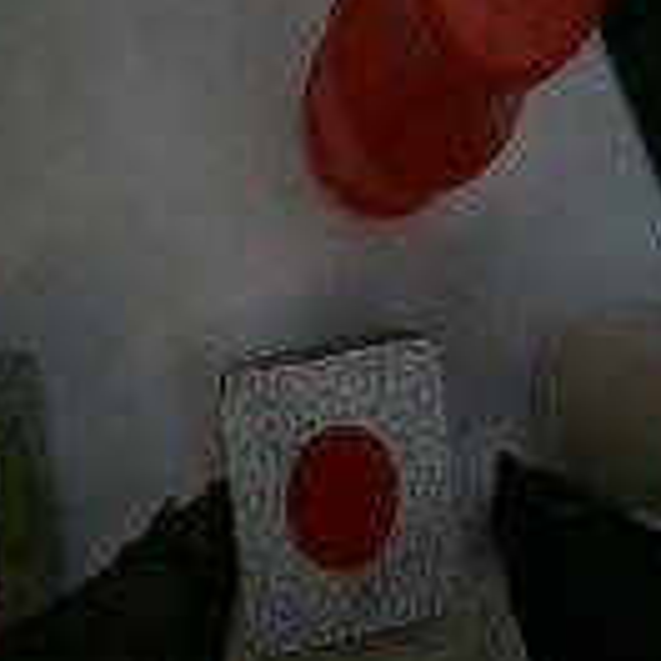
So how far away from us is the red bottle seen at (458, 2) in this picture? around 8.6 cm
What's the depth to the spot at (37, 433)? around 15.0 cm
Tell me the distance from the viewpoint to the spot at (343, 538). around 12.7 cm
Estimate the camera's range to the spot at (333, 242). around 16.1 cm
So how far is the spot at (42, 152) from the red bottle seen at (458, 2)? around 10.2 cm
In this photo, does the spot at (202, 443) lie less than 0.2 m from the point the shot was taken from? yes
